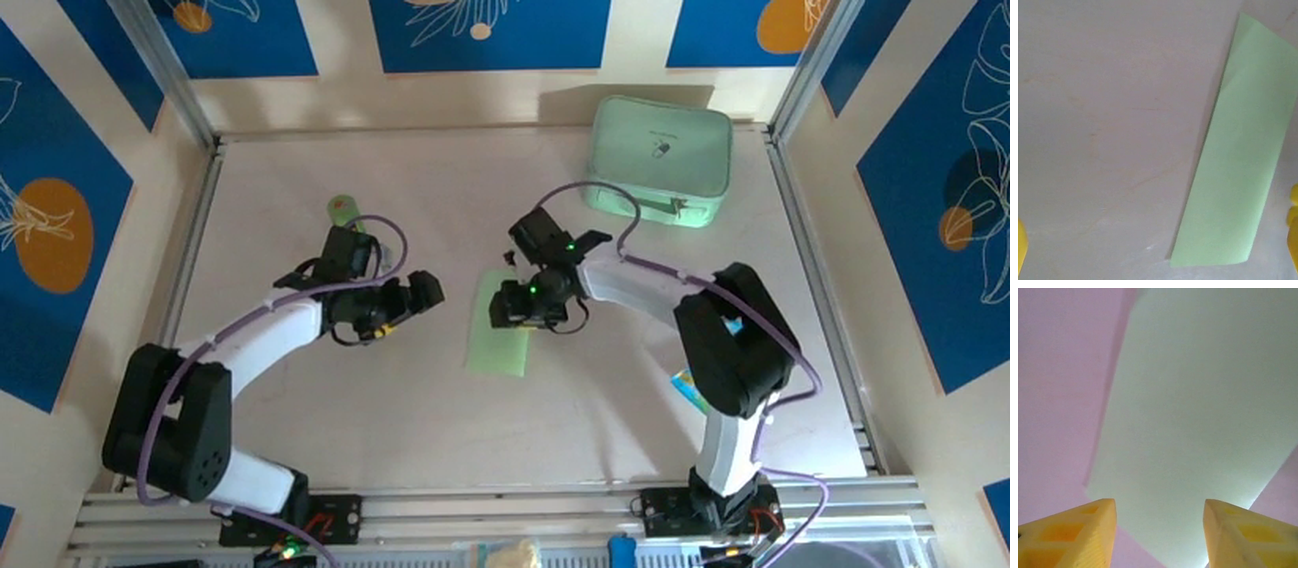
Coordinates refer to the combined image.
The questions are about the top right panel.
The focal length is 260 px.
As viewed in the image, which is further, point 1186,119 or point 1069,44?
point 1186,119

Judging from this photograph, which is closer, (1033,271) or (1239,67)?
(1033,271)

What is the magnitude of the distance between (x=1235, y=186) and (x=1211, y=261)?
69mm

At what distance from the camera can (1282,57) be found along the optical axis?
230 mm

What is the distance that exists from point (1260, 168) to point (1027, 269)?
0.658 ft

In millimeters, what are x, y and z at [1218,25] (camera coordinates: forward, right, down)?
(179, 42, -79)

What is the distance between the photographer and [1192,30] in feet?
0.548

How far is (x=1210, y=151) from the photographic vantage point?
0.201m

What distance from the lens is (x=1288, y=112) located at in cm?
25.3

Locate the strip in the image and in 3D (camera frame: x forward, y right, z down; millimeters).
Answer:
(1242,154), at (224, 71, 12)

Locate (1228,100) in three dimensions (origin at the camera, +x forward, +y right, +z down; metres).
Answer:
(0.200, 0.054, -0.031)

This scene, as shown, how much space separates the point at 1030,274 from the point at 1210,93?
0.156 metres

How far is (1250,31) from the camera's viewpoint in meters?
0.198

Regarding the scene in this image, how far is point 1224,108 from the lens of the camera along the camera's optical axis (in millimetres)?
200

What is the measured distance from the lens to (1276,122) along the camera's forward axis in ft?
0.802

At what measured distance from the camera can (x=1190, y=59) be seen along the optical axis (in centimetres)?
17.1

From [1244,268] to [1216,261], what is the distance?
1.92 inches

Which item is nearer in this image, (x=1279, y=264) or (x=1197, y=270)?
(x=1197, y=270)
